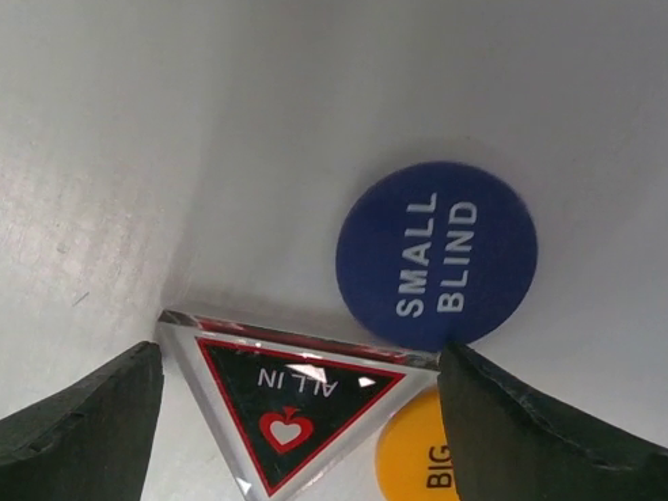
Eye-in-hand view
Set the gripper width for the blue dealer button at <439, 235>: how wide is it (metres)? 0.047 metres.
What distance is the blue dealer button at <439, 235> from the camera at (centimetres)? 13.7 centimetres.
